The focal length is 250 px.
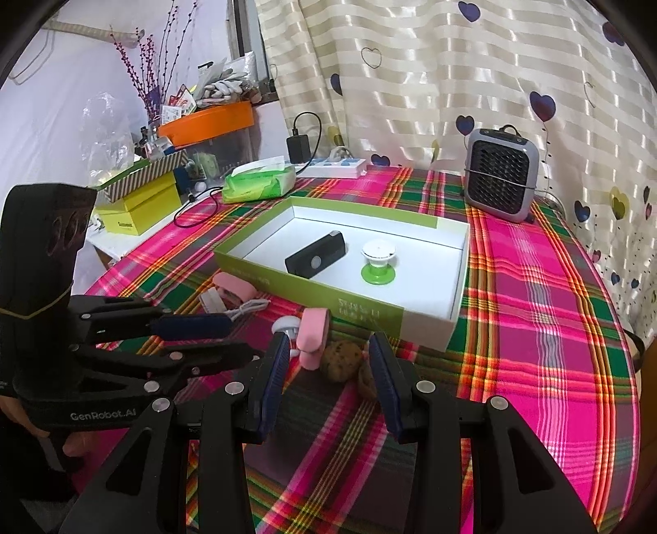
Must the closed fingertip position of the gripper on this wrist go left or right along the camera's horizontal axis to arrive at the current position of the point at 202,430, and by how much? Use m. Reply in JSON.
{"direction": "left", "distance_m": 0.036}

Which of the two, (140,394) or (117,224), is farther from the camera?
(117,224)

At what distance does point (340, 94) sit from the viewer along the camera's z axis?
1.556 feet

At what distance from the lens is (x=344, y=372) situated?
150 mm

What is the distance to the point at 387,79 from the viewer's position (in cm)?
39.8

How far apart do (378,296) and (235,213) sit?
31.0cm

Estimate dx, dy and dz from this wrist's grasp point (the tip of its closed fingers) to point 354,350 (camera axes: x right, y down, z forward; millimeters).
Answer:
(17, 11, 29)

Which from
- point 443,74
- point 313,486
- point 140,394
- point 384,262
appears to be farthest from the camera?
point 443,74

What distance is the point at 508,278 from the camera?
217 mm

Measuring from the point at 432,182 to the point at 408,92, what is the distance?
20.4cm

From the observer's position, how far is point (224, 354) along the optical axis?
130 mm

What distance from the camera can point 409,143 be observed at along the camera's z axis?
0.484m

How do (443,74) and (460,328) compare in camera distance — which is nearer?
(460,328)

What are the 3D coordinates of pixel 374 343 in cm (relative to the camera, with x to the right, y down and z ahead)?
(2.1, 3.1, 11.0)

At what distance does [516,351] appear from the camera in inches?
6.04

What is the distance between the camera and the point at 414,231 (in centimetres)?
27.9

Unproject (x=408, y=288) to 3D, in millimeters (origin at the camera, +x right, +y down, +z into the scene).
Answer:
(74, 11, 225)

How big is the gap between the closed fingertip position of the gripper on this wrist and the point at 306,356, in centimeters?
4.4

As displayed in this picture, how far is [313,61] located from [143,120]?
86.2cm

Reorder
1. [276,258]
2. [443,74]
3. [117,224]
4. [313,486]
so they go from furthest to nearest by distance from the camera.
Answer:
[117,224]
[443,74]
[276,258]
[313,486]

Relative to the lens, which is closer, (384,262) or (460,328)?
(460,328)

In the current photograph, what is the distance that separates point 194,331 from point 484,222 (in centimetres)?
37.0

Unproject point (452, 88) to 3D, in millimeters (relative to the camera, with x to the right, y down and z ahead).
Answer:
(240, -360, 341)

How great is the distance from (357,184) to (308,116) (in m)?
0.248

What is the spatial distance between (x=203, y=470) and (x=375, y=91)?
59.1cm

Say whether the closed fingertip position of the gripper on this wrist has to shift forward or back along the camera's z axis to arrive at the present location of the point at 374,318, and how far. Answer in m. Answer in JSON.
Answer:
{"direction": "forward", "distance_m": 0.054}

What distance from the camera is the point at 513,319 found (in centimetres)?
17.7
